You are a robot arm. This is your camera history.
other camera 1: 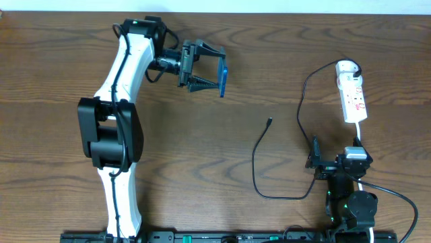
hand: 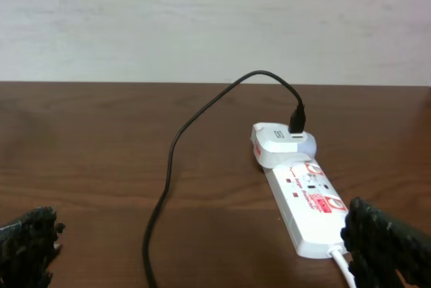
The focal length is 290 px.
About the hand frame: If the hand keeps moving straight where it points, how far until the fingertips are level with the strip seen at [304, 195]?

Measured along the approach axis, the fingertips are short of the strip seen at [304, 195] by 175 mm.

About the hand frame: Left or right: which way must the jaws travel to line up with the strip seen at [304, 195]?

Compared with the jaws, the strip seen at [304, 195] is off to the right.

